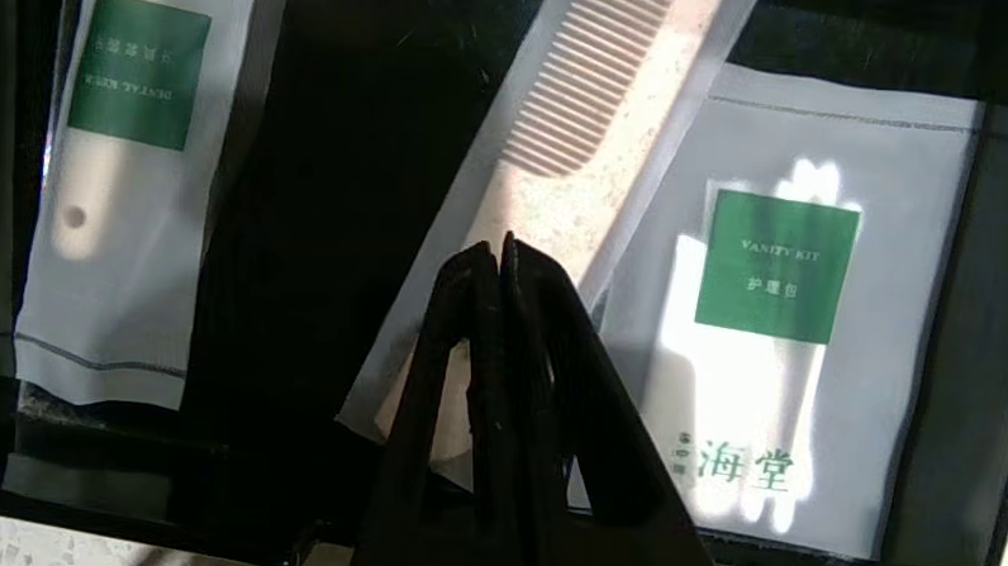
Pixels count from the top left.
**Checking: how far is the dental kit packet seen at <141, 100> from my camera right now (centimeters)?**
approx. 17.1 cm

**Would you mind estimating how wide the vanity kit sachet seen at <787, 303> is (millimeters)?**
approx. 63 mm

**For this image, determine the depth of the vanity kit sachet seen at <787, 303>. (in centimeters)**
approx. 17.2 cm

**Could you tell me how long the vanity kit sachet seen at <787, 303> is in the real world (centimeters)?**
approx. 9.7 cm

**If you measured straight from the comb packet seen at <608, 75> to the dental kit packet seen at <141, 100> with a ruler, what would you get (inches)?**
approx. 3.8 in

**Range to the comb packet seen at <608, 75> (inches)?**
approx. 6.8 in

